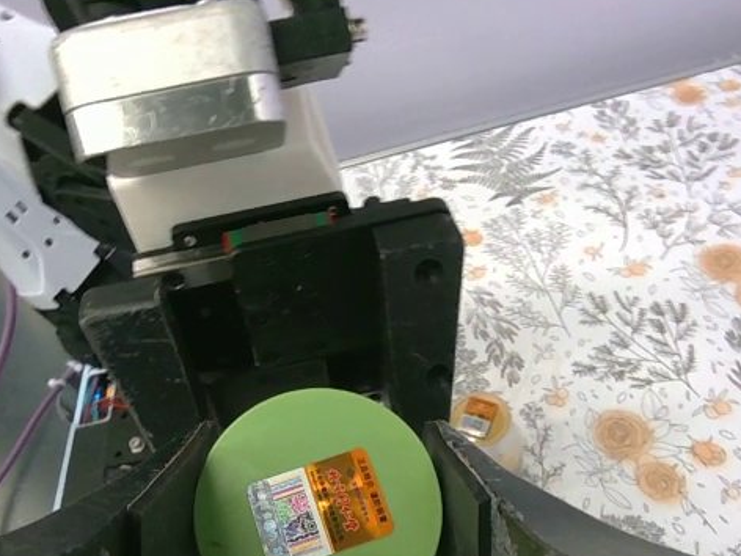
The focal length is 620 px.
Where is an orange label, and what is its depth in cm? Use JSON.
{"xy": [346, 490], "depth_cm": 12.0}
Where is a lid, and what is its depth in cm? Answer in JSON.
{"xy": [319, 506], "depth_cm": 11.9}
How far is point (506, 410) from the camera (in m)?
0.376
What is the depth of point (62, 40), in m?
0.113
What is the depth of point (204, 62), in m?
0.114
